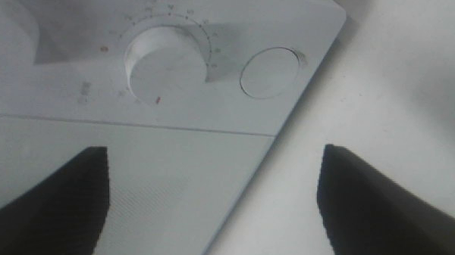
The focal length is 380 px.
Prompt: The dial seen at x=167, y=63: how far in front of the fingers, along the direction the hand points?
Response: Roughly 5.7 centimetres ahead of the tips.

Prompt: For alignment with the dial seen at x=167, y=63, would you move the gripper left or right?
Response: Confirmed: left.

